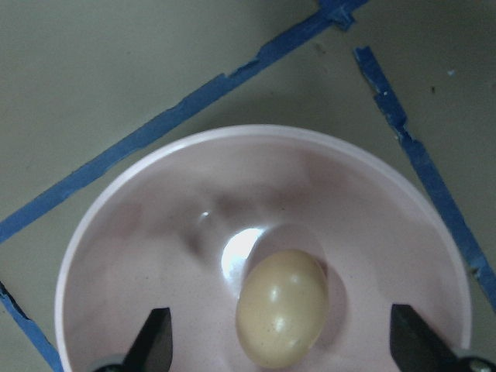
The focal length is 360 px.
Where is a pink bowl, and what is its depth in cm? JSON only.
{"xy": [155, 232], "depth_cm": 17.1}
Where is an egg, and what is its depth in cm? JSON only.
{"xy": [281, 305], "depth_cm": 15.8}
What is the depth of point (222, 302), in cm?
19.3
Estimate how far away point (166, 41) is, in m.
0.177
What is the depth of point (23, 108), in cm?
18.4
